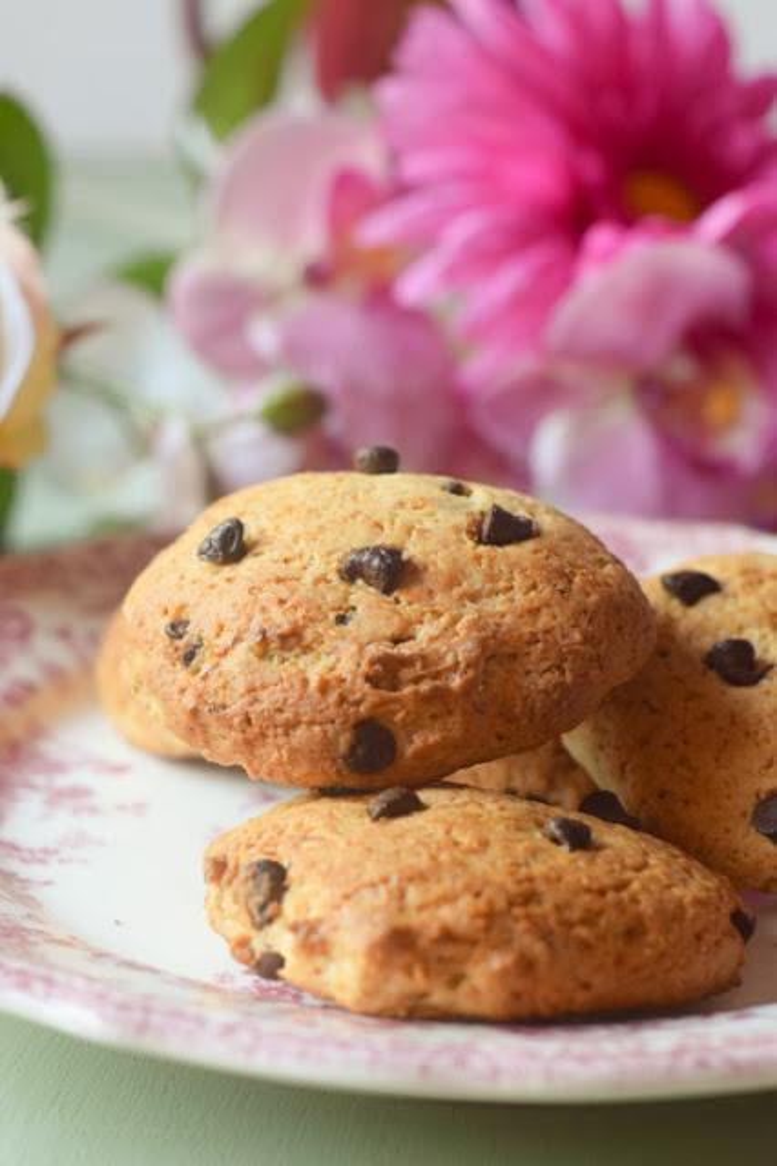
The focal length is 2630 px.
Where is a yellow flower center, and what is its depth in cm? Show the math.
Location: (659, 196)
Edges: (624, 185), (699, 210)
Size in pixels = sqrt((699 - 624)**2 + (210 - 185)**2) = 79 px
Physical size ~ 1.5 cm
Depth = focal length * physical size / size in pixels = 2630 * 1.5 / 79 = 49.9 cm
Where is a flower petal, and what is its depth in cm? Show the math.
Location: (648, 303)
Edges: (546, 338), (746, 269)
Size in pixels = sqrt((746 - 546)**2 + (338 - 269)**2) = 212 px
Physical size ~ 3.9 cm
Depth = focal length * physical size / size in pixels = 2630 * 3.9 / 212 = 48.4 cm
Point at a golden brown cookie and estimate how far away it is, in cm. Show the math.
Location: (467, 907)
Edges: (210, 880), (746, 929)
Size in pixels = sqrt((746 - 210)**2 + (929 - 880)**2) = 538 px
Physical size ~ 6.7 cm
Depth = focal length * physical size / size in pixels = 2630 * 6.7 / 538 = 32.8 cm
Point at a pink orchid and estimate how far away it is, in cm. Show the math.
Location: (316, 300)
Edges: (247, 128), (407, 464)
Size in pixels = sqrt((407 - 247)**2 + (464 - 128)**2) = 372 px
Physical size ~ 7.4 cm
Depth = focal length * physical size / size in pixels = 2630 * 7.4 / 372 = 52.3 cm
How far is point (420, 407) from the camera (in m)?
0.515
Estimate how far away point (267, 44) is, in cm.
56.3
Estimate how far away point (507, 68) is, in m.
0.488
